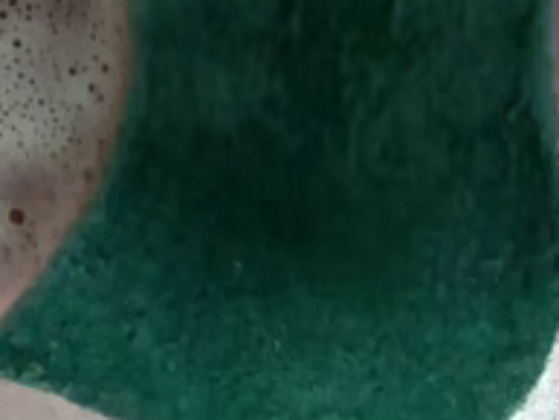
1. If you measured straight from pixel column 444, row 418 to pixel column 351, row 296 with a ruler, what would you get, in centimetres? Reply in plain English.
Best guess: 2.4 cm.
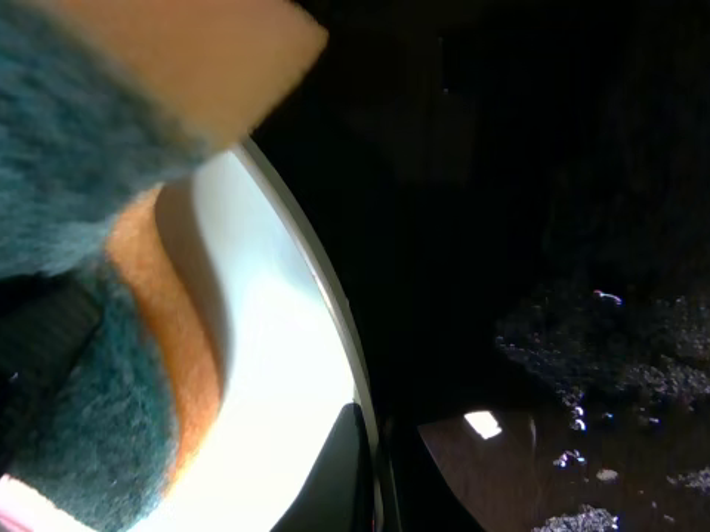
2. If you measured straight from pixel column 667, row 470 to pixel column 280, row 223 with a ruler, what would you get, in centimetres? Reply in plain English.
Best guess: 8.5 cm.
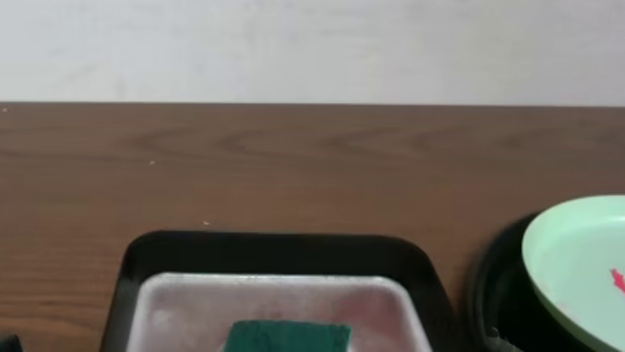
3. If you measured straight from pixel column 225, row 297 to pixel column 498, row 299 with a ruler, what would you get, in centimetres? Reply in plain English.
Best guess: 17.5 cm.
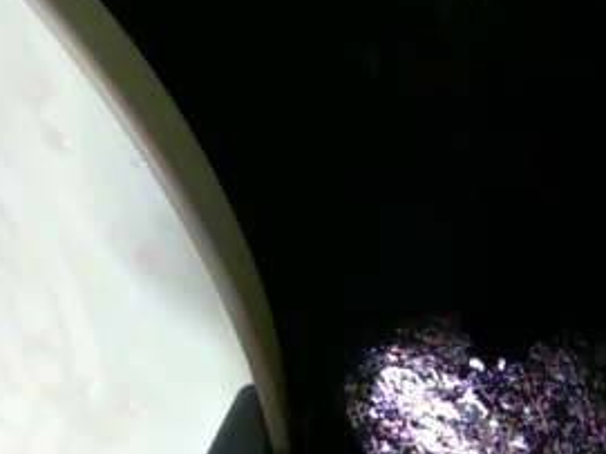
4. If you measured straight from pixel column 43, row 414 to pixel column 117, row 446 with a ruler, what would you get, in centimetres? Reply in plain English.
Best guess: 1.4 cm.
